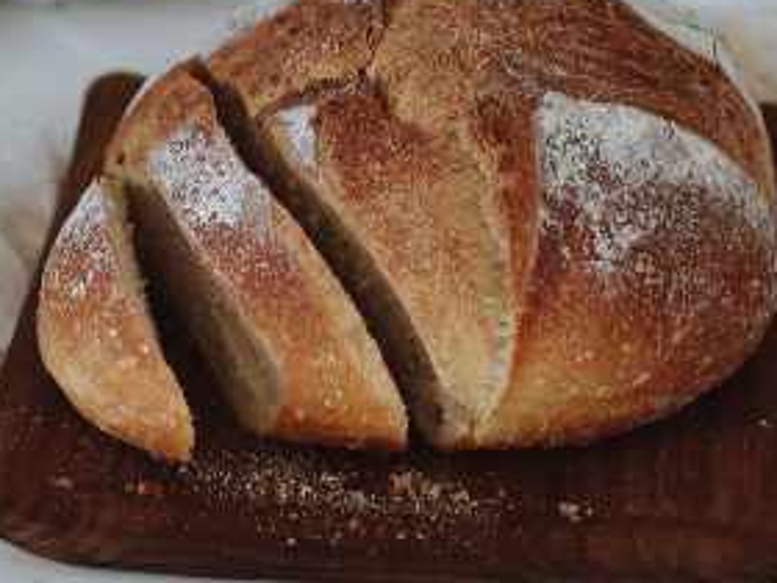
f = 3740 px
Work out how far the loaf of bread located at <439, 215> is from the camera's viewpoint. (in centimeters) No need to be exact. about 106 cm
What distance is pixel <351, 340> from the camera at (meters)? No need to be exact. about 1.05 m
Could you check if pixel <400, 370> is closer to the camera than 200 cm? yes
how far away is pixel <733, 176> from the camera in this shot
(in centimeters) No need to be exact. about 108 cm
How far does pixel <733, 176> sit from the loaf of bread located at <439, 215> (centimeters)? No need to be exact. about 9 cm
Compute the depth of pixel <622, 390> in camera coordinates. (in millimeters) about 1052 mm
